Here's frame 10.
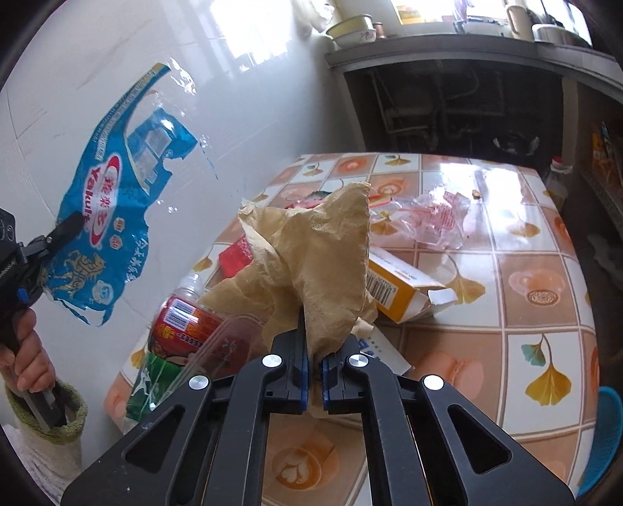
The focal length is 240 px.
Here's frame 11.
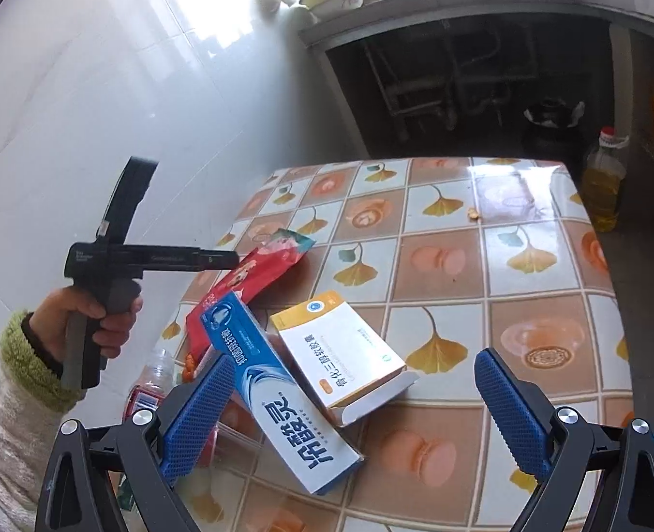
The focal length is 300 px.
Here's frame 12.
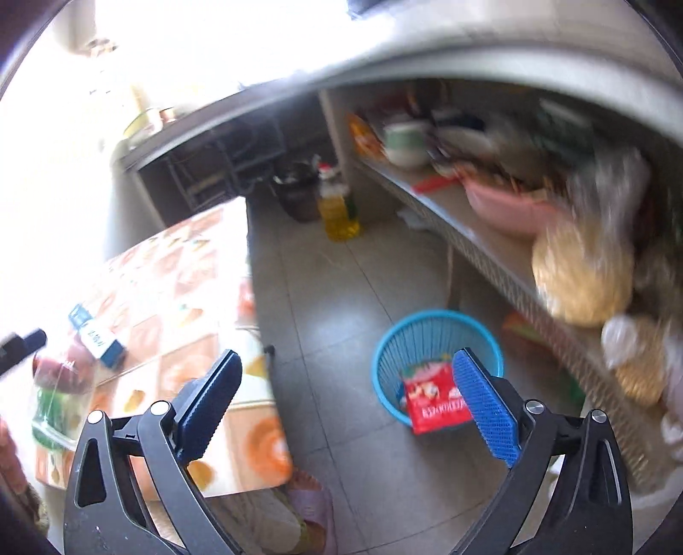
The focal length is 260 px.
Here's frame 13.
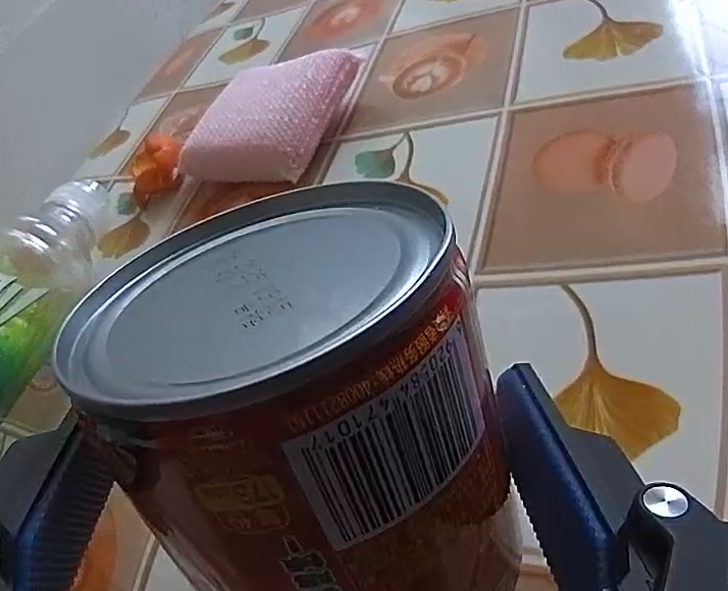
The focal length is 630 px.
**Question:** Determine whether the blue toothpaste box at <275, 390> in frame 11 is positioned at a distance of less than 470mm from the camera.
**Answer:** Yes

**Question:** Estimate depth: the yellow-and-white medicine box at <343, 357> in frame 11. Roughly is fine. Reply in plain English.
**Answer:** I'd estimate 221mm.

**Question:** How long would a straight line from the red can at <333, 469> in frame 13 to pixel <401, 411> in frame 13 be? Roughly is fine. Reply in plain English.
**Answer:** About 11mm.

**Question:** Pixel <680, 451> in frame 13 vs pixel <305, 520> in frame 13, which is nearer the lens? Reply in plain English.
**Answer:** Closer: pixel <305, 520> in frame 13

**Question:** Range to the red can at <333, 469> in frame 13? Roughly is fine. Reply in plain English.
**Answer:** Its depth is about 78mm.

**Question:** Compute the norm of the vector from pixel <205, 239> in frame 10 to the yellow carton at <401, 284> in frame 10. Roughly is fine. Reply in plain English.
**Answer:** approx 416mm

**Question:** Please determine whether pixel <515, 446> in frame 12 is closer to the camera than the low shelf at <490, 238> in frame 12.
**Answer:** Yes

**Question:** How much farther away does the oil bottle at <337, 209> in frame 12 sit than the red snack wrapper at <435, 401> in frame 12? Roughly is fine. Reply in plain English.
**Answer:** The gap is 671mm.

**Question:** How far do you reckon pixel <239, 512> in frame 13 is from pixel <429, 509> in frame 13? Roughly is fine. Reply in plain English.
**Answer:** It comes to 28mm.

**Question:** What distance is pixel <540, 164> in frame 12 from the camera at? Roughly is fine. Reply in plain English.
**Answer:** It's about 372mm away.

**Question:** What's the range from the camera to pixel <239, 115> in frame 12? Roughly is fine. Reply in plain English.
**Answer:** Approximately 927mm.

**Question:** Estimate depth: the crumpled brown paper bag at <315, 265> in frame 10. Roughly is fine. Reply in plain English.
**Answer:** I'd say 91mm.

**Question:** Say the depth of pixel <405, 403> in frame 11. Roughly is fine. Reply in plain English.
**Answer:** The depth is 214mm.

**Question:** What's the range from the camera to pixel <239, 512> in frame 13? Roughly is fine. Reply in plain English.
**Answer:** Maybe 80mm.

